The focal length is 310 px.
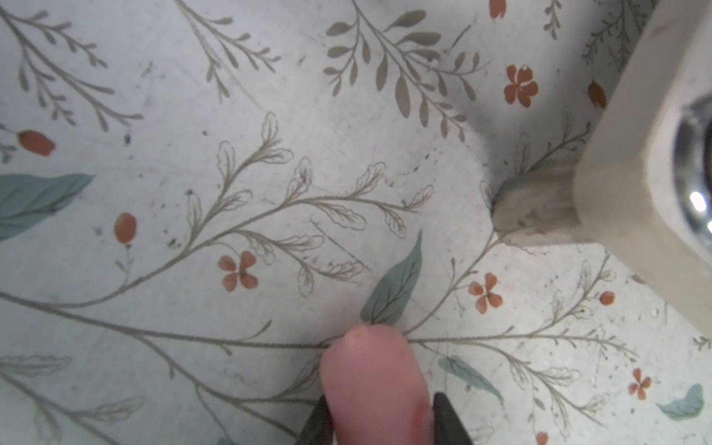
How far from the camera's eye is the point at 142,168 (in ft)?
0.326

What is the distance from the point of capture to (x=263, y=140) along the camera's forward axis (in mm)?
106

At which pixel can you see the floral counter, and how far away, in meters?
(176, 99), 0.103 meters

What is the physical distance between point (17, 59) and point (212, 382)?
10.0 centimetres

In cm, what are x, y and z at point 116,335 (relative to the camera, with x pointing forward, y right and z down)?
(9.5, -6.7, 3.0)

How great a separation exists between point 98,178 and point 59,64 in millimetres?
32

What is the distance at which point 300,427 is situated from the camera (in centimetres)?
10.0

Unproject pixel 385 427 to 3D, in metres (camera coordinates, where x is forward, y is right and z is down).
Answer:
(0.081, 0.008, 0.051)

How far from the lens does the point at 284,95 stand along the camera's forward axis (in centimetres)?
10.8

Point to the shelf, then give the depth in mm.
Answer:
(636, 196), 54 mm

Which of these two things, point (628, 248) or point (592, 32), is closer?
point (628, 248)

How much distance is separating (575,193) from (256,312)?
0.304 feet

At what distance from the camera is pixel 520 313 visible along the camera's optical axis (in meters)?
0.116

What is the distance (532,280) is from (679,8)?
0.277 feet

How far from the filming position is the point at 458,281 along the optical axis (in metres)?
0.113

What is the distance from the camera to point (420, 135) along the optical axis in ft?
0.377

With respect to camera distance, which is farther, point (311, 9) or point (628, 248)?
point (311, 9)

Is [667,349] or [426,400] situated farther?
[667,349]

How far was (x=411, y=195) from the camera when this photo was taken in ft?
0.369
